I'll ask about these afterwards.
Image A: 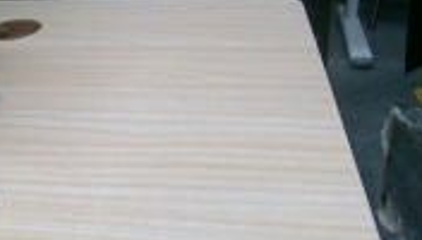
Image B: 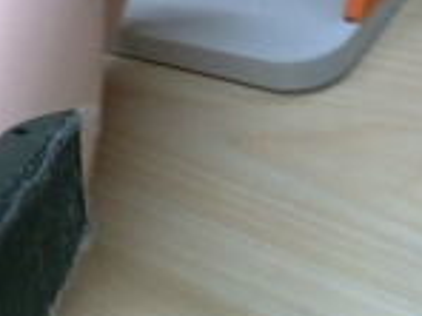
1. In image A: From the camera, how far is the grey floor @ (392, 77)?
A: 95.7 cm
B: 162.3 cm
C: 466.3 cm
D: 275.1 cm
B
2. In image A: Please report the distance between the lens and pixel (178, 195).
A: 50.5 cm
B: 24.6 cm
B
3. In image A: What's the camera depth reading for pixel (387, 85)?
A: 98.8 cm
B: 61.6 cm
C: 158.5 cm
C
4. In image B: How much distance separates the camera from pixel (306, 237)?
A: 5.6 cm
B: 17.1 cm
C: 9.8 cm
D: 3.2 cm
B
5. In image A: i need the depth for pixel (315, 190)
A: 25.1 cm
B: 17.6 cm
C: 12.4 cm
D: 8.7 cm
A
